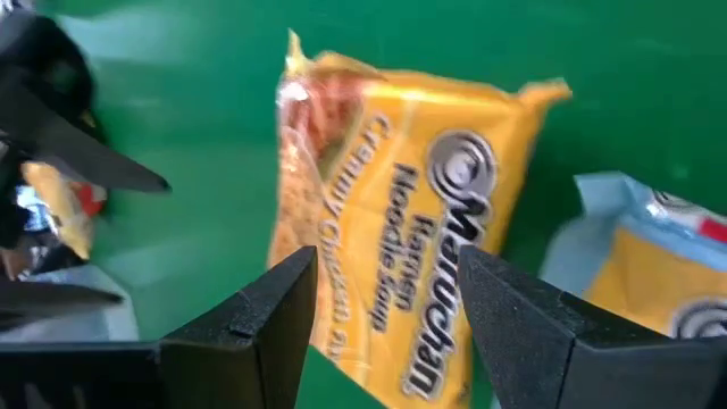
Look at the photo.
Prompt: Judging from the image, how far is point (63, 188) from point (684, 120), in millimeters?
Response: 489 millimeters

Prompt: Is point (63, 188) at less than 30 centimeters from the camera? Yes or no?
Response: no

